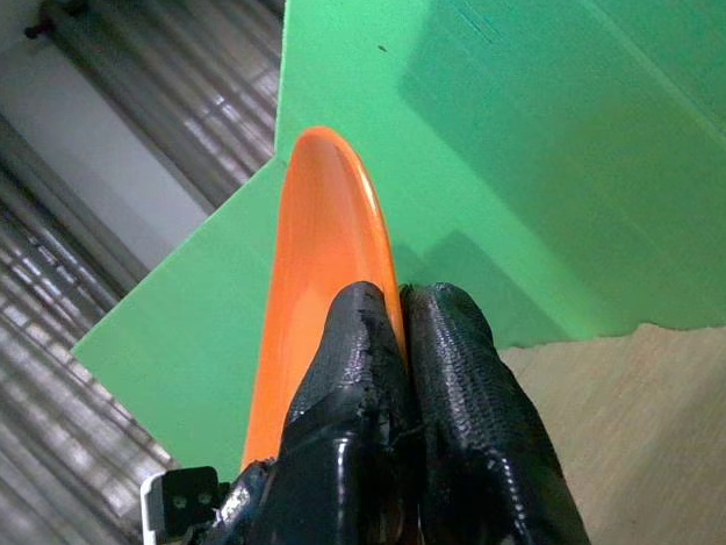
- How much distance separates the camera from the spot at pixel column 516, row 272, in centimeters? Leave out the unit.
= 49.9
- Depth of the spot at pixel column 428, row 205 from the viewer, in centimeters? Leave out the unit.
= 53.3
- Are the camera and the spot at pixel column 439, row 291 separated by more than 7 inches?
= No.
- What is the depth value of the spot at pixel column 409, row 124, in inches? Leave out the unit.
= 17.9
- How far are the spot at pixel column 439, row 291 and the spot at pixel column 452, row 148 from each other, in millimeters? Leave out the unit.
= 373
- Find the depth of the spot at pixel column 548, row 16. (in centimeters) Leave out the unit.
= 27.9
